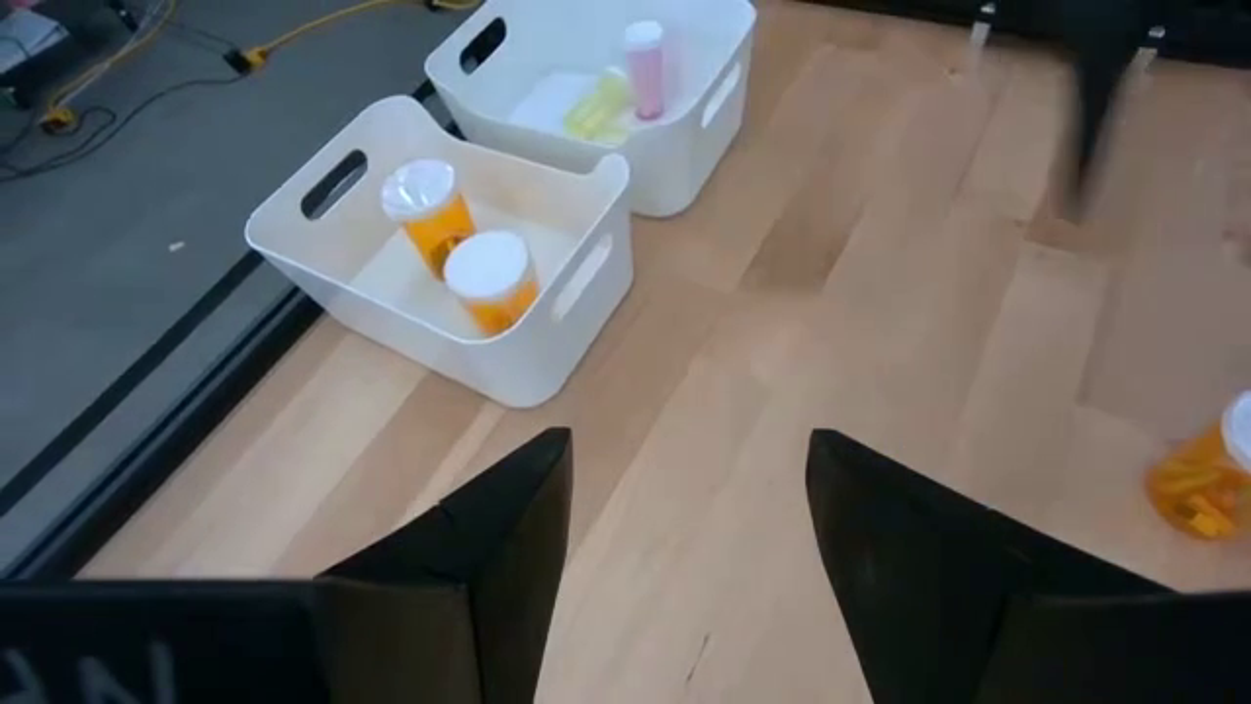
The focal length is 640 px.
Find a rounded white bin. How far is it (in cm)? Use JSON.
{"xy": [341, 251], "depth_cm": 41.1}
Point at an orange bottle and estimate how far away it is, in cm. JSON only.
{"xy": [1201, 480], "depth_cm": 26.4}
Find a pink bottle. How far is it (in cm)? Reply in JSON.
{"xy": [646, 32], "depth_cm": 43.7}
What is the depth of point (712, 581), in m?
0.30
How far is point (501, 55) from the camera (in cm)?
48.2
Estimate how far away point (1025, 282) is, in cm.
36.6
